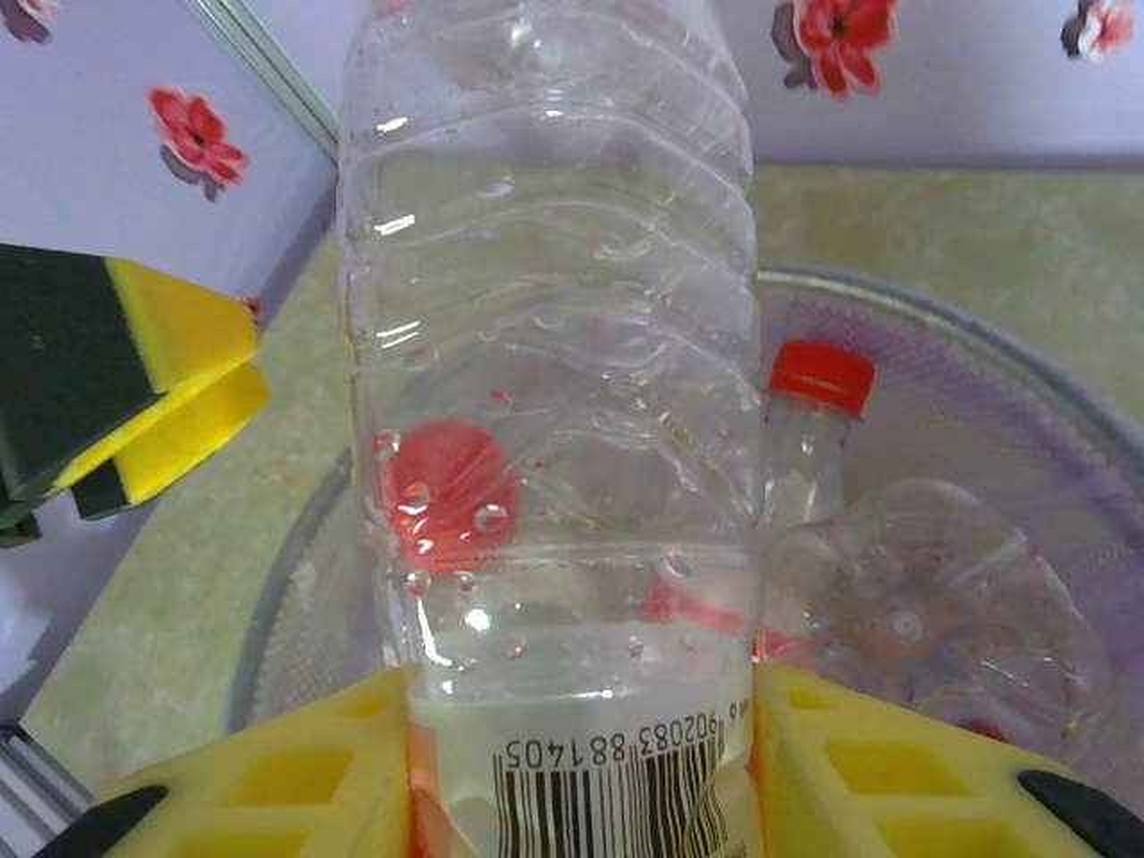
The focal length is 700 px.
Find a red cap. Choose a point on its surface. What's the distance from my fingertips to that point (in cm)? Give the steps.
Where the fingertips would meet: pixel (590, 702), depth ≈ 9.3 cm
Red cap: pixel (824, 374), depth ≈ 21.5 cm
Forward = object depth − fingertip depth = 21.5 − 9.3 = 12.2 cm
Right of the fingertips ≈ 7.5 cm
Down from the fingertips ≈ -5.4 cm
Straight-line distance = √(forward² + right² + down²) = √(12.2² + 7.5² + (-5.4)²) = 15.3 cm
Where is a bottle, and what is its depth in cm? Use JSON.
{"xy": [546, 222], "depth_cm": 8.3}
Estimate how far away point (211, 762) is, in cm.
6.8
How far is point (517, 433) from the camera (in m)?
0.074
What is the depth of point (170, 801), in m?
0.061
